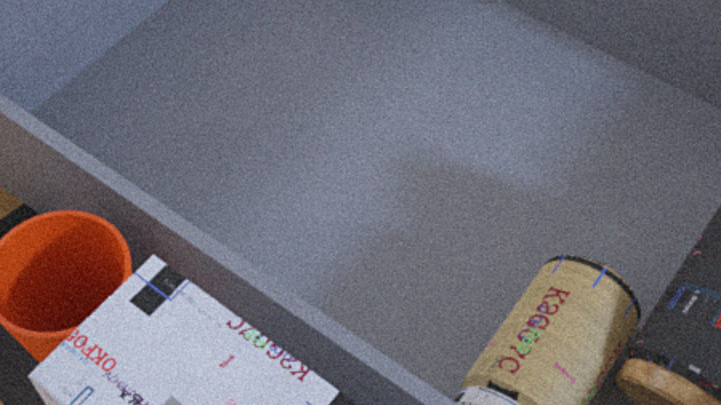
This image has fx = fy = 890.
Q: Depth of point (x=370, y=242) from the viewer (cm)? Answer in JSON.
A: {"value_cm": 62.4}
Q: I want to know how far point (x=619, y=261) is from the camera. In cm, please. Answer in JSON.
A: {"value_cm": 62.7}
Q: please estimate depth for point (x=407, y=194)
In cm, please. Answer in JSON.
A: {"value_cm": 64.9}
